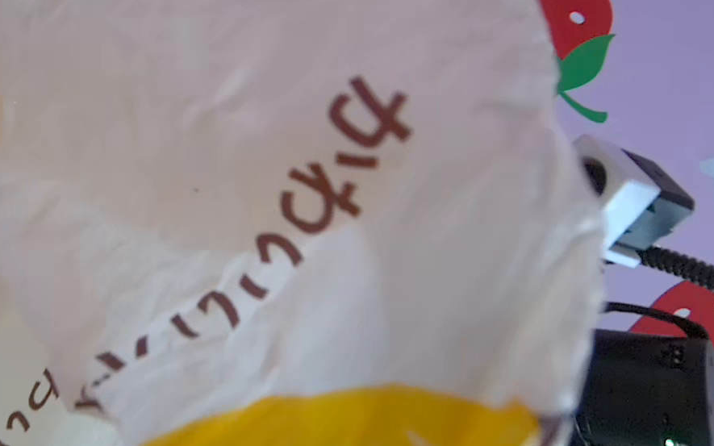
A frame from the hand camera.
How far does the camera sit from point (648,370)?
A) 561 mm
B) 329 mm

B

How far does the camera sit from point (664,215)?
A) 106 mm
B) 172 mm
C) 278 mm

C

How far does the camera sit from point (632,2)?
A) 155 mm
B) 326 mm
C) 683 mm

C

